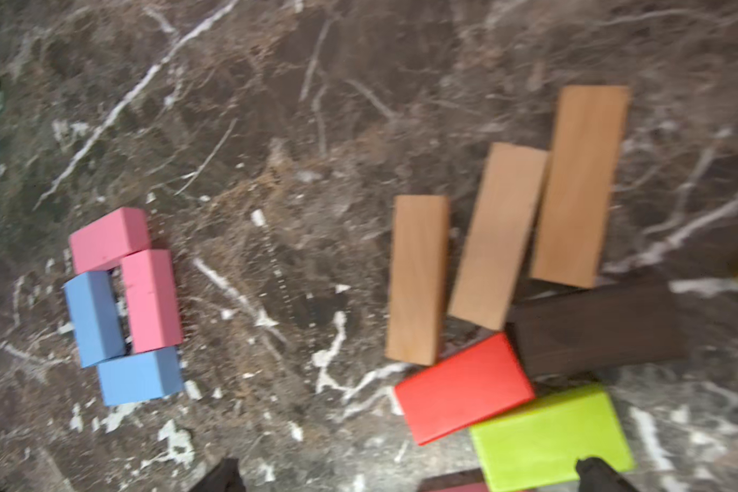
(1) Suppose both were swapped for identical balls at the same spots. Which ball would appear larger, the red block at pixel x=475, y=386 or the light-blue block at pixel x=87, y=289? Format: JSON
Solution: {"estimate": "the red block"}
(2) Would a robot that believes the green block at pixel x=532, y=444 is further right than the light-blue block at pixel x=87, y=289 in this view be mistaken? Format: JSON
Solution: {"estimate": "no"}
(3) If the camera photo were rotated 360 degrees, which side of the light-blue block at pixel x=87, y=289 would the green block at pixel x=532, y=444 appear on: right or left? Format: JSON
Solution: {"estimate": "right"}
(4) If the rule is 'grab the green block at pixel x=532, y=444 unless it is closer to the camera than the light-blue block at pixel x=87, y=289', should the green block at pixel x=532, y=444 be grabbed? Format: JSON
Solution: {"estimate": "no"}
